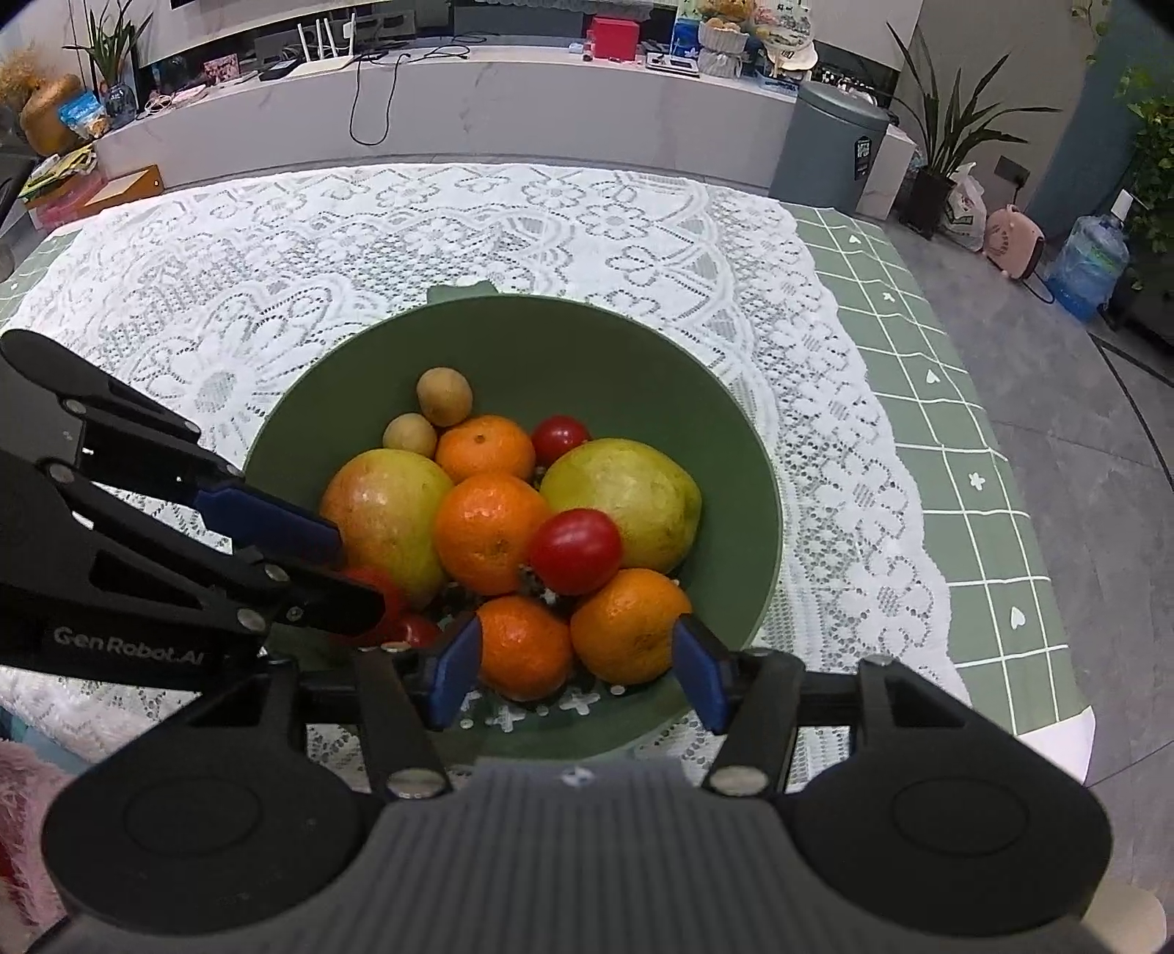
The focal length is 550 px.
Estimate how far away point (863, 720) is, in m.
0.07
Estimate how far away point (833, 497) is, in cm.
29.1
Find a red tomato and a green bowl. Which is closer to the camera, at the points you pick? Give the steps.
Red tomato: pixel (577, 551), depth ~ 18.5 cm
Green bowl: pixel (532, 356), depth ~ 25.2 cm
Compare the depths: 18.5 < 25.2
Answer: red tomato
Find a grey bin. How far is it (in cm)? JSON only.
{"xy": [833, 140], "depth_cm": 103.4}
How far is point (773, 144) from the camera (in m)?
1.27
